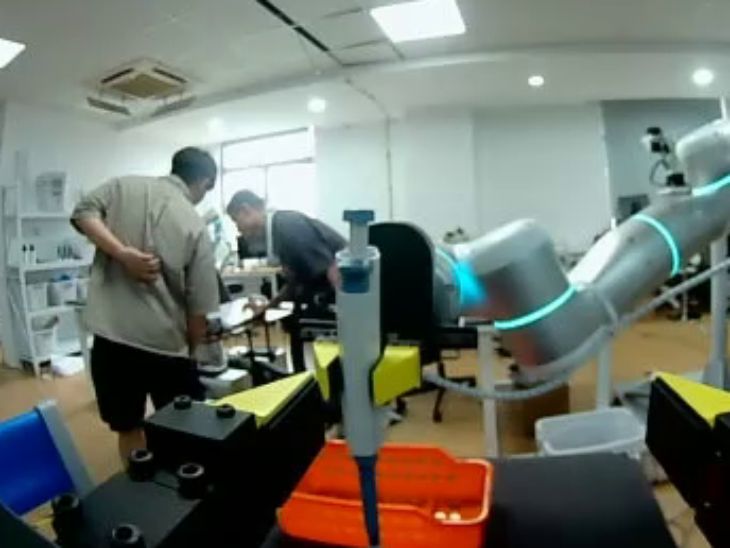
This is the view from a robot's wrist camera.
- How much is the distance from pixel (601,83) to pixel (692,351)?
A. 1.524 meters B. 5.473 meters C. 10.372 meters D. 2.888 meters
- D
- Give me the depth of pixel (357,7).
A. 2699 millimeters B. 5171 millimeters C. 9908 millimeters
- A
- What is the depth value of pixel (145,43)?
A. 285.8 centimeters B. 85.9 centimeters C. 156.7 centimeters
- A
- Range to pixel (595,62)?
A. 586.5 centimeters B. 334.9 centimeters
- B
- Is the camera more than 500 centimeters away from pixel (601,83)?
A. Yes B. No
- B
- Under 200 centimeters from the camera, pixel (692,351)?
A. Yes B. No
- B
